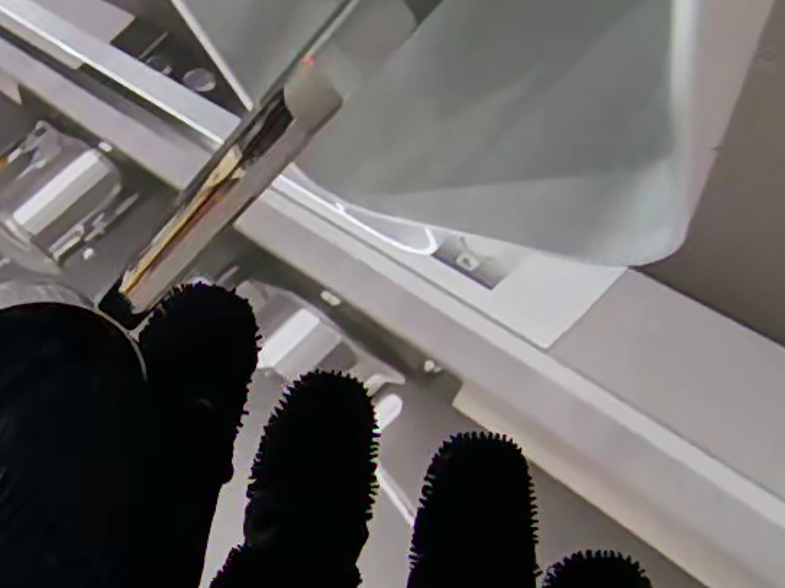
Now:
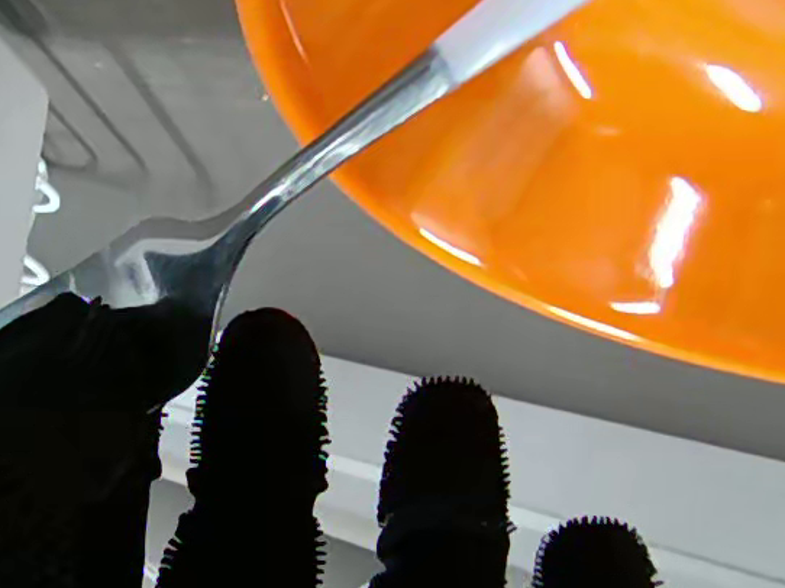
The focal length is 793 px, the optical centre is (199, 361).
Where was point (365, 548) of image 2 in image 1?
out of view
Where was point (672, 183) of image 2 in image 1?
out of view
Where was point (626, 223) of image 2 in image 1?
out of view
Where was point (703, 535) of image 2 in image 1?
out of view
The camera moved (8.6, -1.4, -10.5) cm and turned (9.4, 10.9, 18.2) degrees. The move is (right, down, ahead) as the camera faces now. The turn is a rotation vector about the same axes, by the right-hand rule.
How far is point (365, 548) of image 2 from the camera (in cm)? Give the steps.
In image 1: out of view, so can't triangulate
Depth by eye ≈ 40.9 cm
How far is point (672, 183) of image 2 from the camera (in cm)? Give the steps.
In image 1: out of view, so can't triangulate
Depth by eye ≈ 15.5 cm
